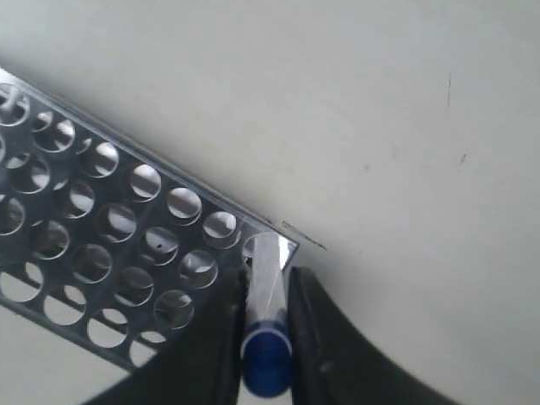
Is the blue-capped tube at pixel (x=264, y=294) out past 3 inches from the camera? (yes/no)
yes
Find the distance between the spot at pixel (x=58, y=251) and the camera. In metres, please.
From the lens, the spot at pixel (x=58, y=251) is about 0.236 metres away.
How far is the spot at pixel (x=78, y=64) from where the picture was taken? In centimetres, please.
From the viewpoint of this photo, the spot at pixel (x=78, y=64) is 30.7 centimetres away.
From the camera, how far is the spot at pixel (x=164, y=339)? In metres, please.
The spot at pixel (x=164, y=339) appears at a camera distance of 0.243 metres.
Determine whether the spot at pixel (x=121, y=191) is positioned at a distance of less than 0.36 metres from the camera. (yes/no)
yes
